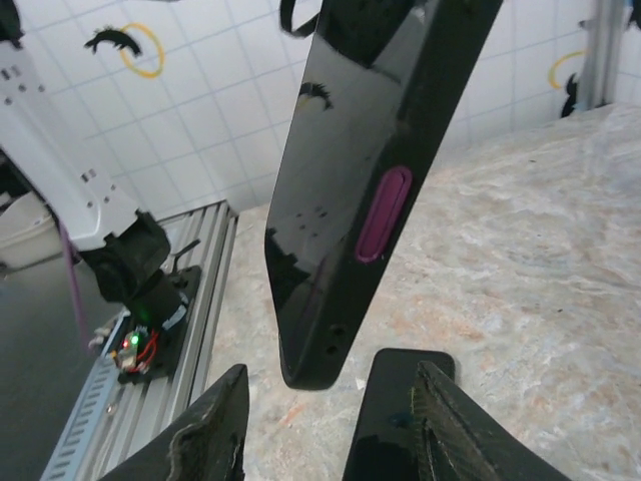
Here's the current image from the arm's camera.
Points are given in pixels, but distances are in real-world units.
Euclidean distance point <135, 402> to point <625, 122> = 79.3 cm
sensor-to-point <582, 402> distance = 29.6 cm
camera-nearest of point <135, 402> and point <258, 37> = Point <135, 402>
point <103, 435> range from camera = 39.9 cm
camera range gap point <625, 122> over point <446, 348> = 24.1 cm
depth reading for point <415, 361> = 35.7 cm
